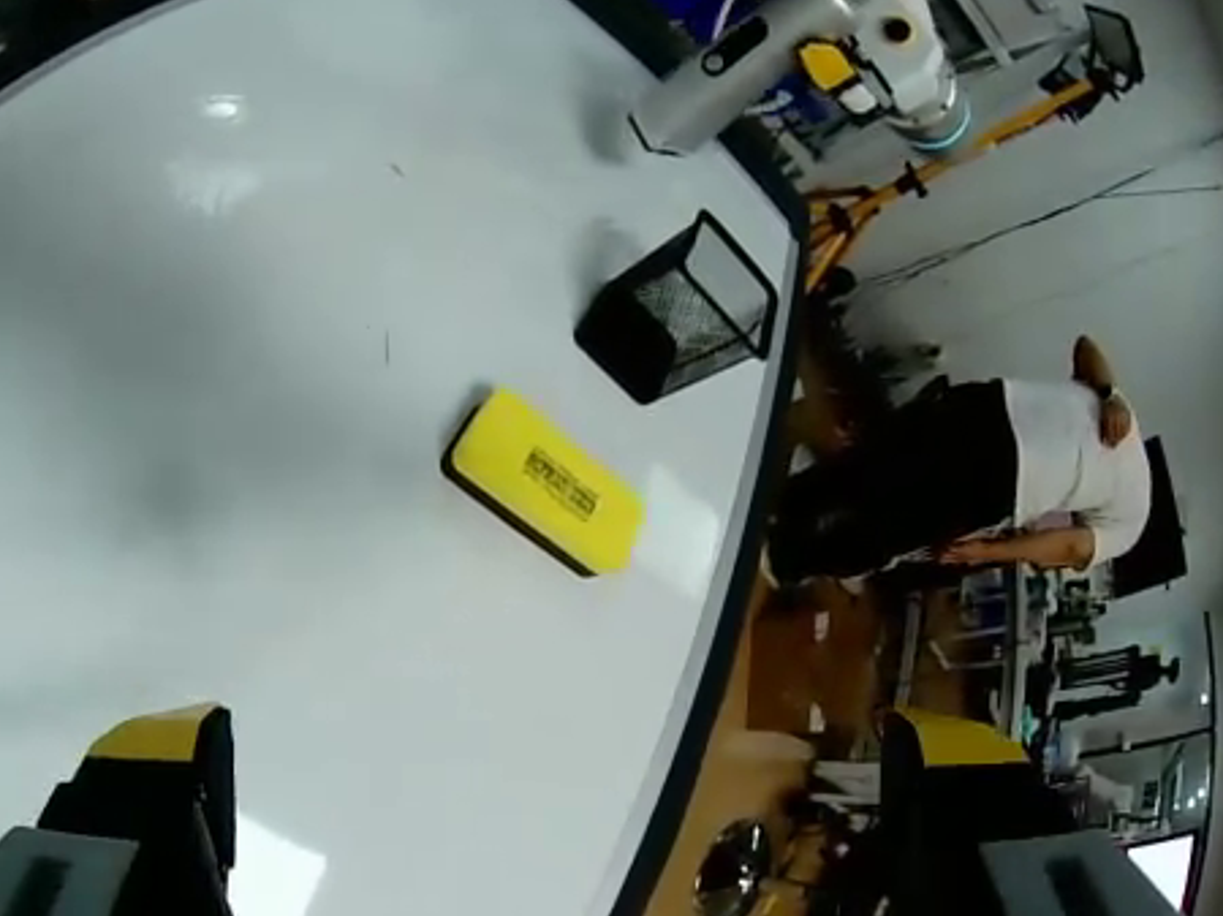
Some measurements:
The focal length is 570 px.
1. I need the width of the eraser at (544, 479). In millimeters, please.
Somewhere near 55mm.
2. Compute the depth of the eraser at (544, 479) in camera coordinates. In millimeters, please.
Somewhere near 289mm.
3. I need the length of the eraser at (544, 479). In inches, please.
I'd put the eraser at (544, 479) at 4in.
